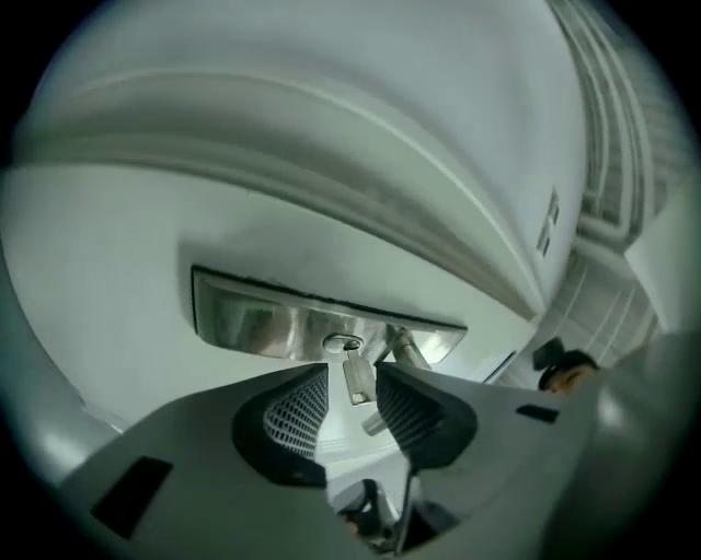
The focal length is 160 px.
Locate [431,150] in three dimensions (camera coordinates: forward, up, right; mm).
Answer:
(123, 124, 75)

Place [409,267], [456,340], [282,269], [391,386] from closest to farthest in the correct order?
[391,386]
[282,269]
[409,267]
[456,340]

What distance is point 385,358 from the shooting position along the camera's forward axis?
16.8 centimetres

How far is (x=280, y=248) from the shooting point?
103 mm

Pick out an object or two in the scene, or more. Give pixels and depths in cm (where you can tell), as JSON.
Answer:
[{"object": "small silver key", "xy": [357, 382]}, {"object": "brushed-metal lock plate", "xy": [259, 319], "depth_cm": 11.0}]

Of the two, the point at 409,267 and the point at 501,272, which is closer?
the point at 409,267

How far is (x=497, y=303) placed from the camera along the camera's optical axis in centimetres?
23.9

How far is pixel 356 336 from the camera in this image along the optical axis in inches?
5.63

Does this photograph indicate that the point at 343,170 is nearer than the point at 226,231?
No

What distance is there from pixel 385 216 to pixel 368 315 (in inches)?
3.34

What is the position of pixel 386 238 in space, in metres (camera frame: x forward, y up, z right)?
(0.124, 0.033, 0.027)

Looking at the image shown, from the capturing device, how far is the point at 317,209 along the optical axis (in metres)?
0.104

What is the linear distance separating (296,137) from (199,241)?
0.321 feet

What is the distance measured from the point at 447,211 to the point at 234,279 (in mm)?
203

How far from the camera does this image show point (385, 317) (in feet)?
0.486

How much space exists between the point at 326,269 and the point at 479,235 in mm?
202

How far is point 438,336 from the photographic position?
0.190m

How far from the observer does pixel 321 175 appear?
0.106m
